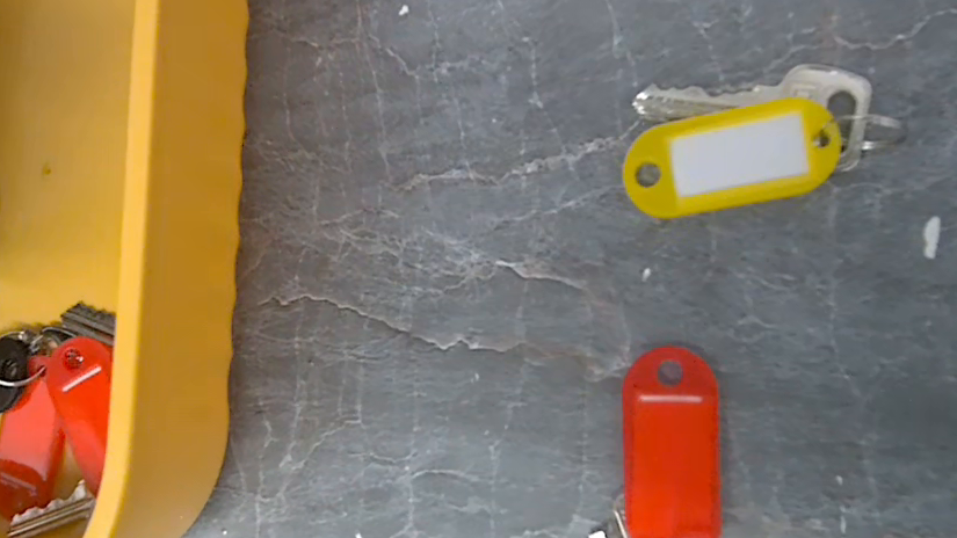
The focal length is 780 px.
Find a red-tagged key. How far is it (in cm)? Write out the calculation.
Pixel: (674, 484)
Edge pixels: (625, 459), (719, 457)
Apparent span = sqrt((719 - 625)**2 + (459 - 457)**2) = 94 px
Actual span ~ 2.2 cm
Distance = focal length * actual span / apparent span = 780 * 2.2 / 94 = 18.3 cm
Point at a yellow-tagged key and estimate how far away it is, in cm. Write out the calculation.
Pixel: (744, 155)
Edge pixels: (724, 112), (741, 204)
Apparent span = sqrt((741 - 724)**2 + (204 - 112)**2) = 94 px
Actual span ~ 2.2 cm
Distance = focal length * actual span / apparent span = 780 * 2.2 / 94 = 18.3 cm
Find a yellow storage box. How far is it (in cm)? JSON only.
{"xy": [40, 64], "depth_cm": 25.7}
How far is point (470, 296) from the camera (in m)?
0.209
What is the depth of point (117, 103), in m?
0.245
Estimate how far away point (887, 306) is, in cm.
18.0
